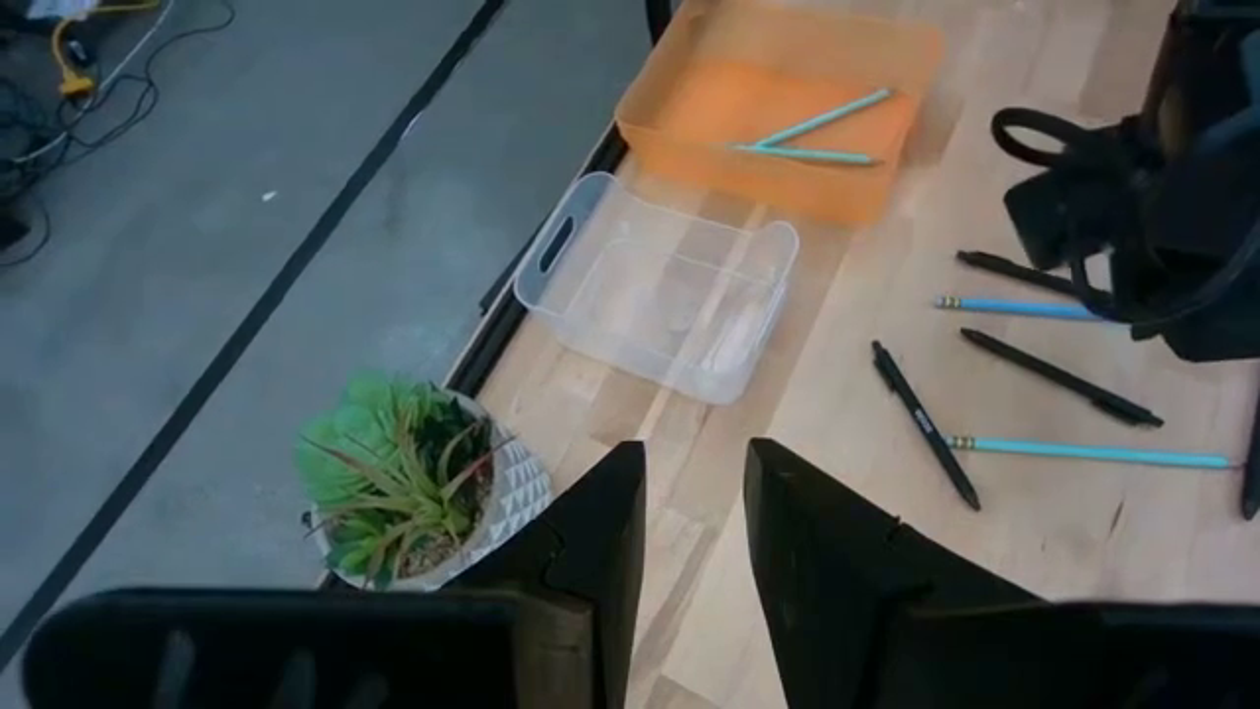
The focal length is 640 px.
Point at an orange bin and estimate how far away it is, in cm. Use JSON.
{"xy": [755, 65], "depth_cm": 67.6}
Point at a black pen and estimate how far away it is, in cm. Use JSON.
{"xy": [886, 365], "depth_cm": 49.8}
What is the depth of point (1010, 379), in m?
0.483
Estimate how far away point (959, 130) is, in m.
0.594
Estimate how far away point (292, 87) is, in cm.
217.5
